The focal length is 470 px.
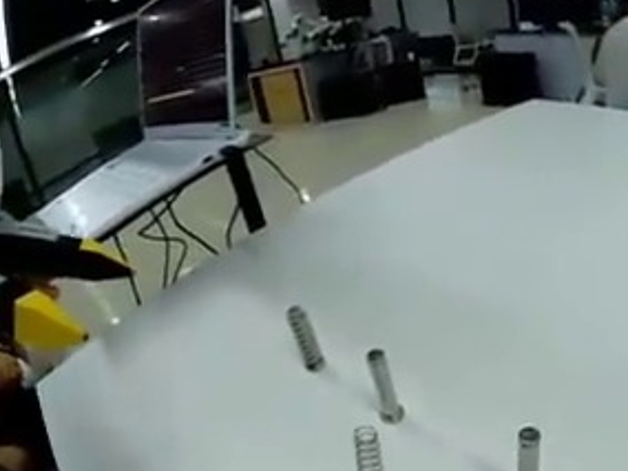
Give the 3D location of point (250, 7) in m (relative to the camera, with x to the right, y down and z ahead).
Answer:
(-0.939, -3.020, 5.650)

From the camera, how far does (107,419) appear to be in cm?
40.0

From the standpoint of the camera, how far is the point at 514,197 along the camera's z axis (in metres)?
0.572

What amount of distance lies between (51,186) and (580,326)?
20.985ft

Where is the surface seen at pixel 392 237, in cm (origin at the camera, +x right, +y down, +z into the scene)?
(9.3, 0.2, 55.4)

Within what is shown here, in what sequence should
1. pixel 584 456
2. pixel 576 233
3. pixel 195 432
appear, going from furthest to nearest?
pixel 576 233 > pixel 195 432 > pixel 584 456

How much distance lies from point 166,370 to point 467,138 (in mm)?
688

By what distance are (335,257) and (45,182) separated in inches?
241.05

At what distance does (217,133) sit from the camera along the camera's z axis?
58.5cm

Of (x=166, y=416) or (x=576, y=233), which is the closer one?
(x=166, y=416)

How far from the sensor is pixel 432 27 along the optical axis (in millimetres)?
5207

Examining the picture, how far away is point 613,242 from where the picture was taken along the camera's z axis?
16.69 inches

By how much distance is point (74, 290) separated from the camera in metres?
2.973

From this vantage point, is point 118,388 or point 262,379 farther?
point 118,388

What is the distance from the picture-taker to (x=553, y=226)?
0.483 metres

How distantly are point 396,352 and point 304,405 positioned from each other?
0.286ft

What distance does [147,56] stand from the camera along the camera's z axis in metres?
0.743

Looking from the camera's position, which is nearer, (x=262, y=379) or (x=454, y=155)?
(x=262, y=379)

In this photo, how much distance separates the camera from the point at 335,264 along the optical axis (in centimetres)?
53.1

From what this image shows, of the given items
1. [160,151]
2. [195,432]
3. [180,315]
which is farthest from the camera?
[160,151]

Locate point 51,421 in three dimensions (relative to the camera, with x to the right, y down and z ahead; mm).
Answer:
(-296, 178, 425)

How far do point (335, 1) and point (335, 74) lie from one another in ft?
3.626

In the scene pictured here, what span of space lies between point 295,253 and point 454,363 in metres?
0.295
